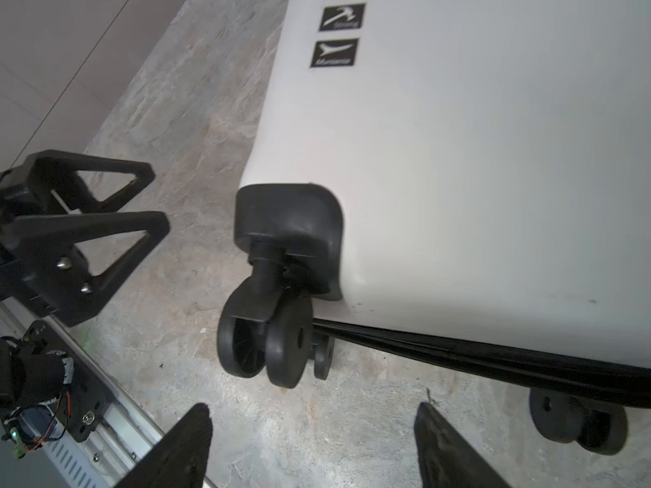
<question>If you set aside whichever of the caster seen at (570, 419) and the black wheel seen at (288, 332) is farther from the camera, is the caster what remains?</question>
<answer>No</answer>
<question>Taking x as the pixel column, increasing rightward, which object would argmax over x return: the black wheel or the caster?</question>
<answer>The caster</answer>
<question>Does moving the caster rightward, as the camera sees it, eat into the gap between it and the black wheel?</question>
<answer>No</answer>
